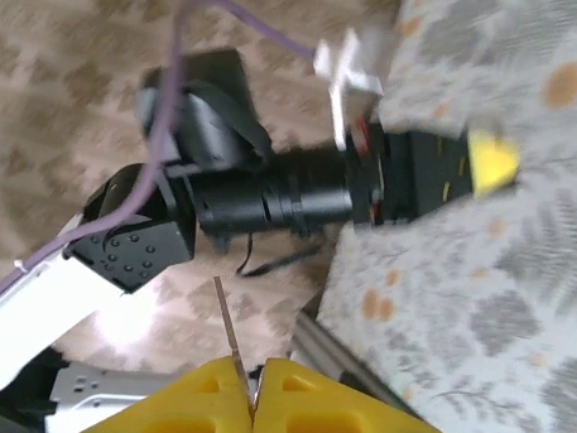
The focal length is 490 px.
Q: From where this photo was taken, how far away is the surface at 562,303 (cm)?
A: The depth is 37.7 cm.
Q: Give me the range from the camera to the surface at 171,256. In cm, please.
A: About 32.2 cm from the camera.
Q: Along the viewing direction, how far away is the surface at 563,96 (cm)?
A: I'd say 42.1 cm.
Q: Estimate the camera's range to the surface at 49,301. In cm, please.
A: The depth is 34.3 cm.
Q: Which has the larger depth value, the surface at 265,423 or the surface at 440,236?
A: The more distant is the surface at 440,236.
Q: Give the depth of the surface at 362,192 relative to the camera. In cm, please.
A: Close to 28.7 cm.
